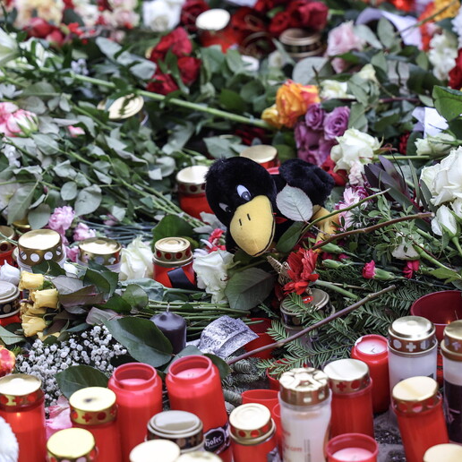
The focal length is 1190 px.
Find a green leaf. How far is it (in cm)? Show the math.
Location: (141, 340)
Opposite edges: (107, 320), (170, 359)
Apparent span = √((170 − 107)² + (359 − 320)²) = 74 px
Actual span ≈ 10.0 cm
Depth = focal length × actual span / apparent span = 1190 × 10.0 / 74 = 160.8 cm
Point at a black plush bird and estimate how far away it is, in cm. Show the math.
Location: (259, 199)
Opposite edges: (214, 212), (331, 177)
Apparent span = √((331 − 214)² + (212 − 177)²) = 122 px
Actual span ≈ 17.2 cm
Depth = focal length × actual span / apparent span = 1190 × 17.2 / 122 = 167.8 cm
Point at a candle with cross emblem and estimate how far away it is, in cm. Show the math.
Location: (412, 349)
Opposite edges: (407, 378), (415, 316)
Apparent span = √((415 − 407)² + (378 − 316)²) = 63 px
Actual span ≈ 7.8 cm
Depth = focal length × actual span / apparent span = 1190 × 7.8 / 63 = 147.3 cm
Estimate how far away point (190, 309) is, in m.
1.753
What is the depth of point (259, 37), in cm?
271.2
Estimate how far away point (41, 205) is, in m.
2.032
